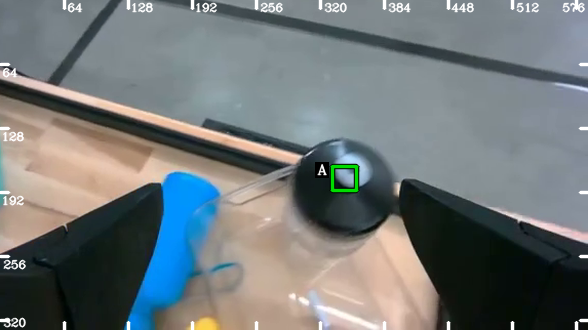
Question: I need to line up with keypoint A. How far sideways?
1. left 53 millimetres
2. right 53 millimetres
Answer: 2.

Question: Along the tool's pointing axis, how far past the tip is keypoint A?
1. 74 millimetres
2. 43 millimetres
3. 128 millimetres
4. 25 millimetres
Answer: 3.

